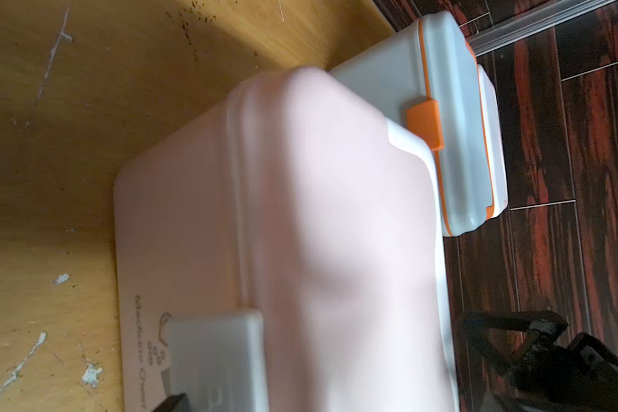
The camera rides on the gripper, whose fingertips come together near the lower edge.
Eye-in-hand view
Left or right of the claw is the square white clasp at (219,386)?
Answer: left
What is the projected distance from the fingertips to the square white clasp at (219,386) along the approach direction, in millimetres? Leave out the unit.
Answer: 6
